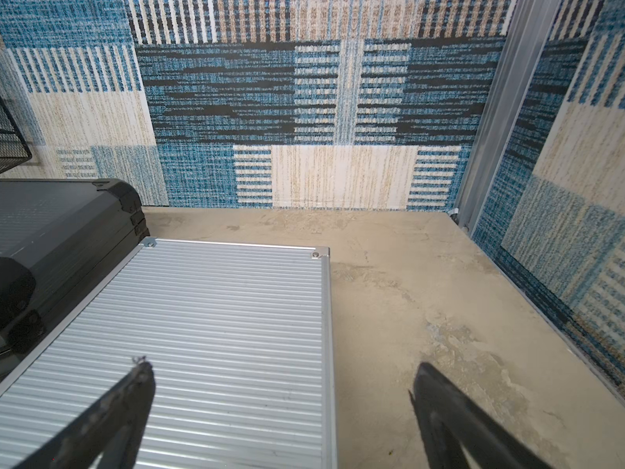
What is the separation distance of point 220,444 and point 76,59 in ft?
1.834

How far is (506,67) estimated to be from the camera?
41.3 cm

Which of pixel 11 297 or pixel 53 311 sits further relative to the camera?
pixel 53 311

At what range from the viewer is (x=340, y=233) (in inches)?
17.30

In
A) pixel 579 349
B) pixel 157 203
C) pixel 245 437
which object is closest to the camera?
pixel 245 437

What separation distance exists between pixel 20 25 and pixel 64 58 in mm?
66

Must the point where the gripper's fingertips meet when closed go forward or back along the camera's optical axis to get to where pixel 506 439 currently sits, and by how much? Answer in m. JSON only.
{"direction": "back", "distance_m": 0.025}

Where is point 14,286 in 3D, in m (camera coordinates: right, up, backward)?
(-0.227, -0.037, -0.177)

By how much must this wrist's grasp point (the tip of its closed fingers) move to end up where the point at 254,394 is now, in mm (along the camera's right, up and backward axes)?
(-27, -41, -64)

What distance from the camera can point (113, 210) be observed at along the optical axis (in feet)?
0.930

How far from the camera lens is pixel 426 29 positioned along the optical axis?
0.399 meters

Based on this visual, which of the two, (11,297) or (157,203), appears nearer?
(11,297)

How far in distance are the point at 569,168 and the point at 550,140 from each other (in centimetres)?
4.4

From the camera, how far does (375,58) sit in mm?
413

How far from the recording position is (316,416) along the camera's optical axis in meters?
0.154

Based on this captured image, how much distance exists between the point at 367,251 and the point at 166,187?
395 millimetres

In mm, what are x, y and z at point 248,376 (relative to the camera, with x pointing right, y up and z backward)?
(-42, -86, -168)

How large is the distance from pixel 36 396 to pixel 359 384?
22.9cm

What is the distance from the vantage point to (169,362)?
0.170 m

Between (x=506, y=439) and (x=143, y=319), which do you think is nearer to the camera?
(x=506, y=439)

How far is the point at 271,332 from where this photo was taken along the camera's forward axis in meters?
0.199

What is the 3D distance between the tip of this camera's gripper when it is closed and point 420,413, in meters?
0.048

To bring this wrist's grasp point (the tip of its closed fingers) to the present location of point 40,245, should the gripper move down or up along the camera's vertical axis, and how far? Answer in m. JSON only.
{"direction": "up", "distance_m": 0.041}

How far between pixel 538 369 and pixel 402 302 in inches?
4.88

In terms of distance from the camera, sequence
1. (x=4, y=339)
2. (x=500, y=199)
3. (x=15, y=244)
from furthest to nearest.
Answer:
(x=500, y=199)
(x=15, y=244)
(x=4, y=339)

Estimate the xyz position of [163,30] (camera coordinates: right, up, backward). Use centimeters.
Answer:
(-22.9, 29.0, -37.7)

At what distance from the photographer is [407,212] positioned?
1.656 feet
